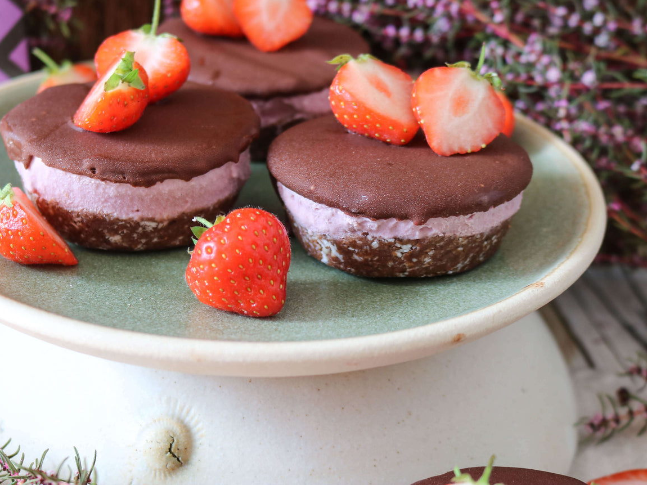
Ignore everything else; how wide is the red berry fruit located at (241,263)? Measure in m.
Close to 0.027 metres.
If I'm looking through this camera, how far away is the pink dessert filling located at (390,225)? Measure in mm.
306 millimetres from the camera.
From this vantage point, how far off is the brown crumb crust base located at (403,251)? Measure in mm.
Roughly 310 millimetres from the viewpoint.
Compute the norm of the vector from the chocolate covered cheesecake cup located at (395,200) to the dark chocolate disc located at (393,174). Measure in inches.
Around 0.4 inches, point to point.
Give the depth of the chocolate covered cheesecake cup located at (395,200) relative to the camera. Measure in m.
It's roughly 0.301 metres from the lens.
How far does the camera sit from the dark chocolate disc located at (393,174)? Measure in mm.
It's 308 millimetres away.
